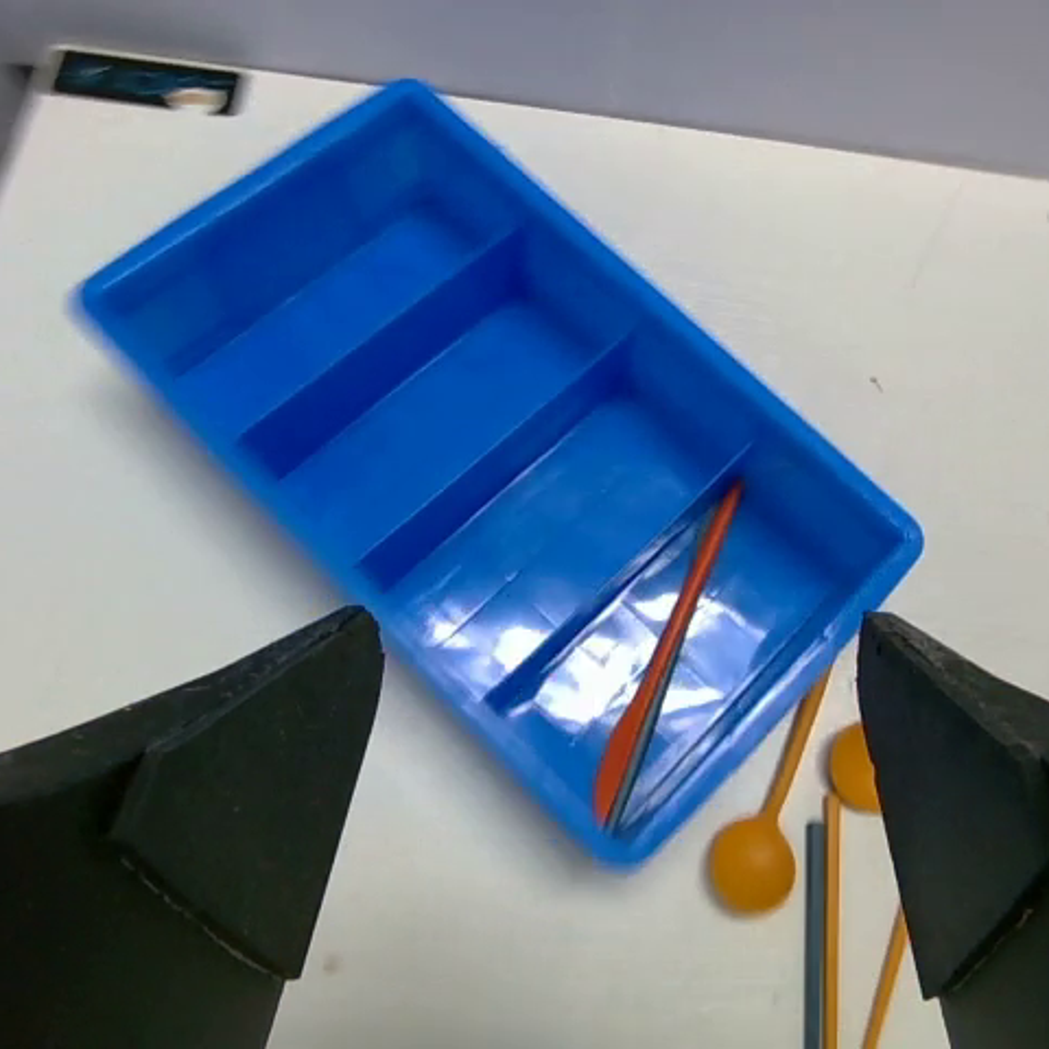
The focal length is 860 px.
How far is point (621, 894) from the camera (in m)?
0.40
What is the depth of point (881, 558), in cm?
40.1
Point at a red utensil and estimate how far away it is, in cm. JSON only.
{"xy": [672, 632], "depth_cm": 42.8}
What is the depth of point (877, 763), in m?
0.13
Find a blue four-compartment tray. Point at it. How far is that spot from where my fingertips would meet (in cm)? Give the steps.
Where the fingertips would meet: pixel (614, 629), depth ≈ 14.9 cm
Blue four-compartment tray: pixel (468, 370), depth ≈ 46.8 cm
Ahead = object depth − fingertip depth = 46.8 − 14.9 = 31.9 cm
Right of the fingertips ≈ -9.1 cm
Down from the fingertips ≈ -10.5 cm
Straight-line distance = √(ahead² + right² + down²) = √(31.9² + (-9.1)² + (-10.5)²) = 34.8 cm
